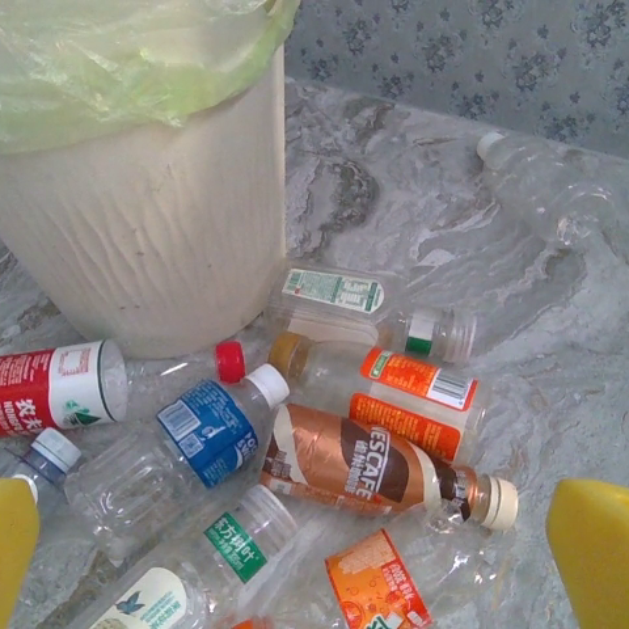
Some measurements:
If you slide a sheet of paper up over the printed photo from its bottom edge, which of the translucent liner or the brown coffee bottle seen at 362,464 gets hidden first?
=> the brown coffee bottle
Claim one: the orange-labelled bottle seen at 414,380 sits left of the translucent liner. Claim two: the orange-labelled bottle seen at 414,380 sits right of the translucent liner. Which claim is true, the second claim or the first claim?
=> the second claim
If you stood behind the lens, would the blue-labelled bottle seen at 205,434 be on your right compared to the translucent liner?
=> yes
Sorting the red-labelled bottle seen at 42,391 and the brown coffee bottle seen at 362,464 by pixel x in descending order, which comes first, the brown coffee bottle seen at 362,464 or the red-labelled bottle seen at 42,391?
=> the brown coffee bottle
If a printer prints this photo starting from its top edge, which of the translucent liner or the blue-labelled bottle seen at 205,434 gets printed first?
=> the translucent liner
